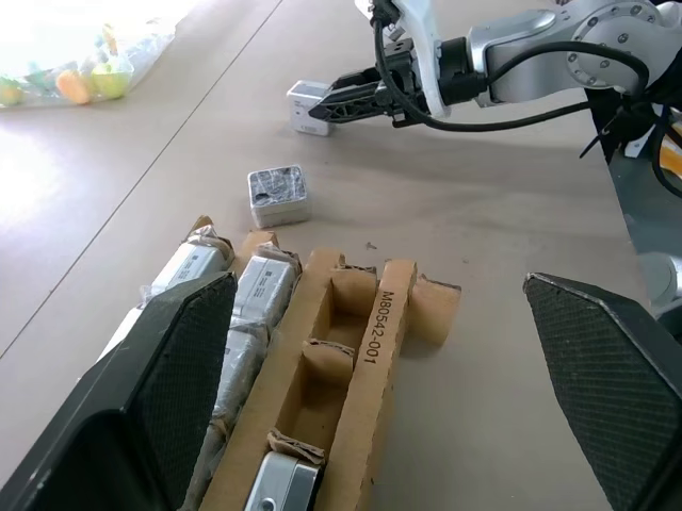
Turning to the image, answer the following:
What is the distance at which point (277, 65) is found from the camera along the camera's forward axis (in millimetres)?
468

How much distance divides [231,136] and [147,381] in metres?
0.362

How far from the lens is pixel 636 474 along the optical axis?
6.4 cm

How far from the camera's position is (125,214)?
1.081 feet

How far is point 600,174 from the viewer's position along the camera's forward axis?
0.328 m

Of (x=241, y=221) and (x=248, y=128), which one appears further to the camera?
(x=248, y=128)

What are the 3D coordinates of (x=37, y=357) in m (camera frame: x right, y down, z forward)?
(-0.181, 0.059, 0.246)

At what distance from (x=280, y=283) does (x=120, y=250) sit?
0.506ft

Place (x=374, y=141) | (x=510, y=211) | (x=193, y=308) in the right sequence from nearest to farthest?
(x=193, y=308), (x=510, y=211), (x=374, y=141)

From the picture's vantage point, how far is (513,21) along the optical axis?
0.275m

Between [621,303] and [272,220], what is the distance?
0.856 ft

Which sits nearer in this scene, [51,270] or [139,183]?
[51,270]

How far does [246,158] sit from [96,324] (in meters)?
0.184

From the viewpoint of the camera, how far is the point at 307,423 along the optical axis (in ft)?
0.694

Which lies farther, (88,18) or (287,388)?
(88,18)

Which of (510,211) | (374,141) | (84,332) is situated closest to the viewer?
(84,332)

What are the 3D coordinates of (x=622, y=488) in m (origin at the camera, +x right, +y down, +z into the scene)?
(0.046, 0.037, 0.067)

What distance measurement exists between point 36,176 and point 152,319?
1.246 ft

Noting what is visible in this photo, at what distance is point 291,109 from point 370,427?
28.5 cm

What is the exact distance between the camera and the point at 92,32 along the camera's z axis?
41.1 cm

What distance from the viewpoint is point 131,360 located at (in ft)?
0.211

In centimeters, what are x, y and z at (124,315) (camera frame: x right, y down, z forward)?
(-13.9, 3.6, 26.6)

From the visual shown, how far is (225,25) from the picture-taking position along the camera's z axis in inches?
21.31
